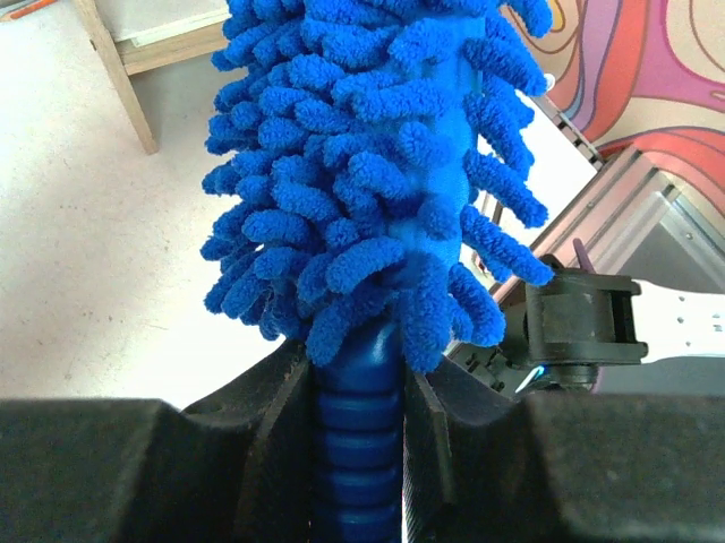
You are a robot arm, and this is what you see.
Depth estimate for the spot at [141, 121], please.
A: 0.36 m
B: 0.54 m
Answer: A
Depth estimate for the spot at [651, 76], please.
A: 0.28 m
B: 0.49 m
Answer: B
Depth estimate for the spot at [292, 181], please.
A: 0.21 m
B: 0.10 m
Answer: B
